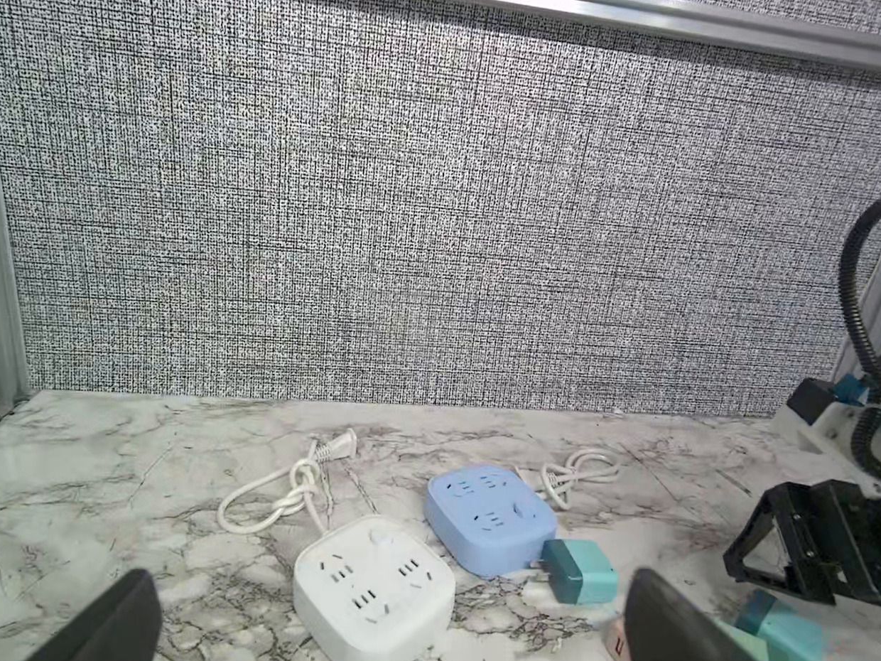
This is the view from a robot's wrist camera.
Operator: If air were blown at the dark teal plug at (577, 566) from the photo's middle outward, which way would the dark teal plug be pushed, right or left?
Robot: Right
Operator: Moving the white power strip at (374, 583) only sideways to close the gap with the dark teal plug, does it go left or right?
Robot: Right
